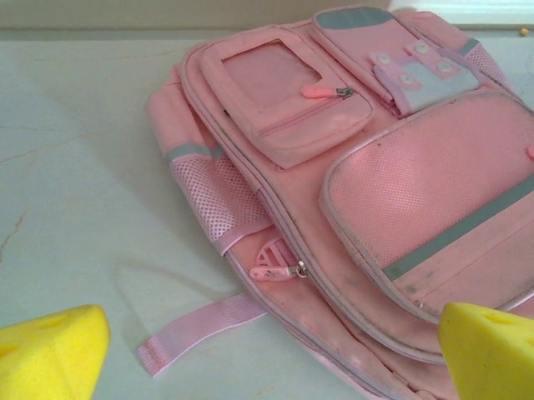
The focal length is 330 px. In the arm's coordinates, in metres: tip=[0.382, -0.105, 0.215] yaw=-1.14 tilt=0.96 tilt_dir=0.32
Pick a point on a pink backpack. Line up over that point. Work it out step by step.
Pink backpack: at (347, 147)
Spot straight below the gripper: (237, 352)
Gap right in the picture ≈ 0.078 m
Gap up in the picture ≈ 0.149 m
Picture right, in the arm's axes = (cos(yaw), sin(yaw)) = (cos(-1.14), sin(-1.14)) = (0.418, -0.909)
Picture up, in the arm's axes = (-sin(yaw), cos(yaw)) = (0.909, 0.418)
Move = gap right × picture right + gap up × picture up = 0.078 × (0.418, -0.909) + 0.149 × (0.909, 0.418) = (0.168, -0.009) m
Goal = tip + move = (0.382, -0.105) + (0.168, -0.009) = (0.550, -0.114) m
Length of the move = √(0.168² + (-0.009)²) = 0.168 m
Already lined up (within 0.02 m)? 0.168 ≥ 0.02, so no
